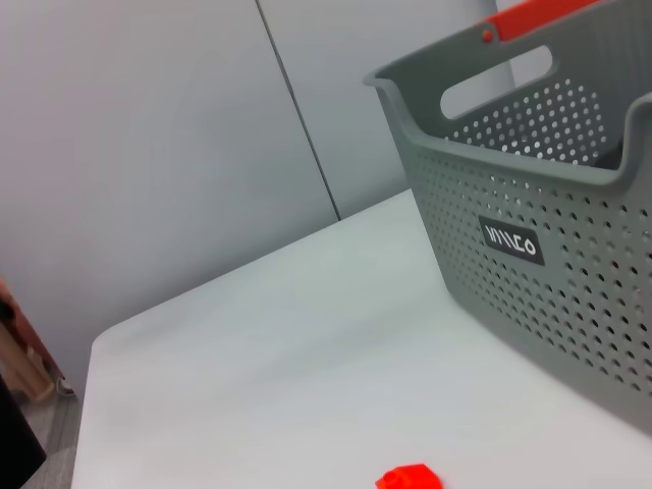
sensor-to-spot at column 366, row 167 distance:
80.1 cm
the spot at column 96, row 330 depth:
77.8 cm
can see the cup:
No
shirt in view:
No
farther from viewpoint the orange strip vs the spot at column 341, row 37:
The spot at column 341, row 37
